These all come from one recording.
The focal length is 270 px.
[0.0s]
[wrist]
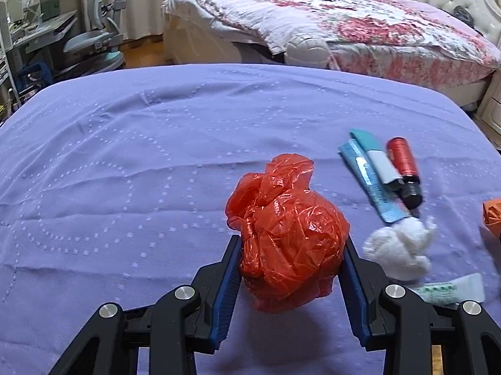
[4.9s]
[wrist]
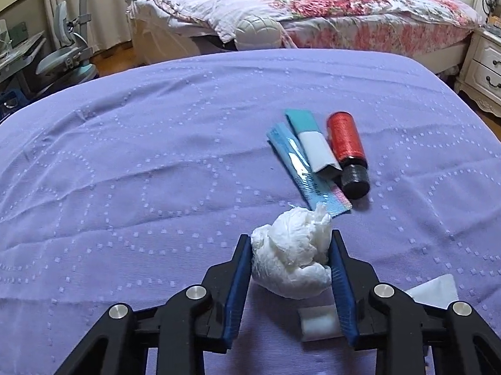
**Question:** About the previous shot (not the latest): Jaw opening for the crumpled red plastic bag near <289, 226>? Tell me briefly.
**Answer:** About 4.3cm, judging by the image.

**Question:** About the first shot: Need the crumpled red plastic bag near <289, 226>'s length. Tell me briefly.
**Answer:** About 6.2cm.

